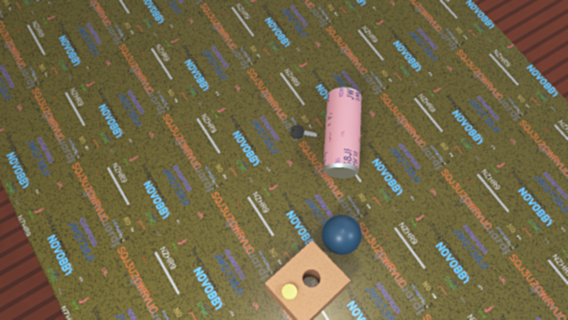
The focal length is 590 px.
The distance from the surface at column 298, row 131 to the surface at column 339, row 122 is 7.8 centimeters.
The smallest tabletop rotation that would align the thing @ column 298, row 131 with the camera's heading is 86°.
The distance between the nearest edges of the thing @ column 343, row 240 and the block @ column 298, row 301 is 1.3 centimeters.
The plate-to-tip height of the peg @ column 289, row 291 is 0.8 centimeters.
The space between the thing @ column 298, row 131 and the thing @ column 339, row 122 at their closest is 1.9 centimeters.
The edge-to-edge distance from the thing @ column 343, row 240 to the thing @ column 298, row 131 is 14.3 centimeters.
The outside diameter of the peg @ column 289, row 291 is 1.9 centimeters.
